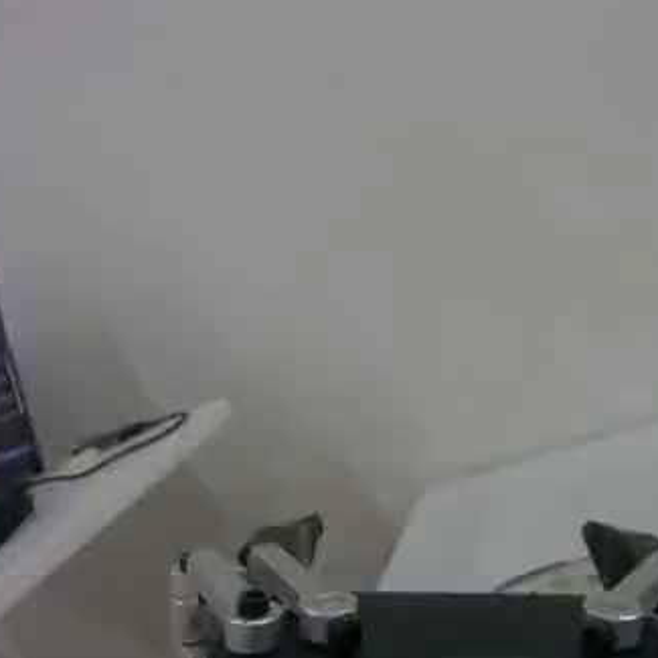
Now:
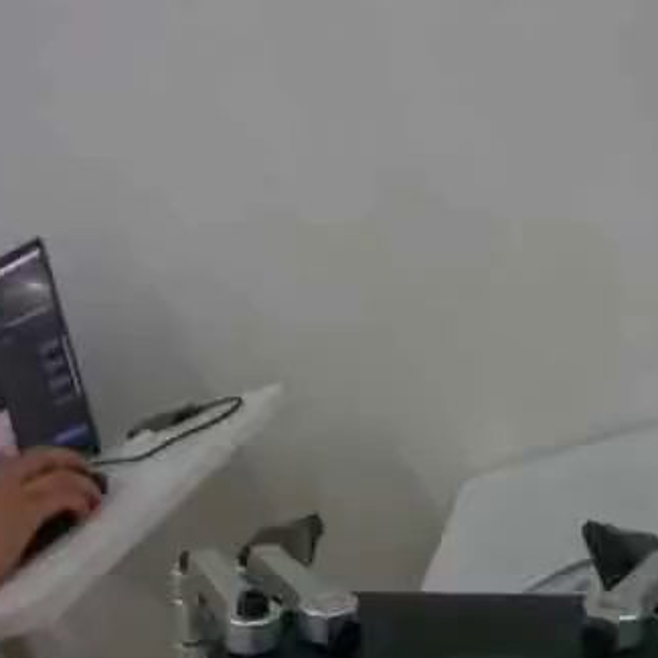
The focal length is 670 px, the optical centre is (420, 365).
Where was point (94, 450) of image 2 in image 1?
[36, 469]
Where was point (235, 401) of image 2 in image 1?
[181, 417]
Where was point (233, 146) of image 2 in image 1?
[181, 160]
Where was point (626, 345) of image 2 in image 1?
[575, 356]
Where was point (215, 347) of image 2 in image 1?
[166, 362]
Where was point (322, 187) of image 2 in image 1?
[271, 201]
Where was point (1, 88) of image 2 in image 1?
out of view
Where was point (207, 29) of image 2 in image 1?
[153, 43]
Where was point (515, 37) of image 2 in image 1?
[459, 53]
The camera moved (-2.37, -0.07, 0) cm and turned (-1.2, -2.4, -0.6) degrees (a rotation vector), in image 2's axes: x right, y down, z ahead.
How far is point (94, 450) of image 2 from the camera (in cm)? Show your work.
Same point in image 1: (36, 469)
Lens distortion: small
Corrected for the turn = (36, 469) rotated by (1.2, 2.4, 0.6) degrees = (73, 449)
Disparity in x = 73 - 94 = -21 px
Pixels from centre = 73 - 420 = -347 px
Depth = (focal length * move right - pixels from centre * move ahead) / disparity = (670 * (-2.37) - (-347) * 0) / (-21) = (-1587.9 - 0) / (-21) = -1587.9 / (-21) = 75.6 cm
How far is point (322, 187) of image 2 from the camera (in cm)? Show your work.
Same point in image 1: (271, 201)
Lens distortion: small
Corrected for the turn = (271, 201) rotated by (1.2, 2.4, 0.6) degrees = (301, 186)
Disparity in x = 301 - 322 = -21 px
Pixels from centre = 301 - 420 = -119 px
Depth = (focal length * move right - pixels from centre * move ahead) / disparity = (670 * (-2.37) - (-119) * 0) / (-21) = (-1587.9 - 0) / (-21) = -1587.9 / (-21) = 75.6 cm
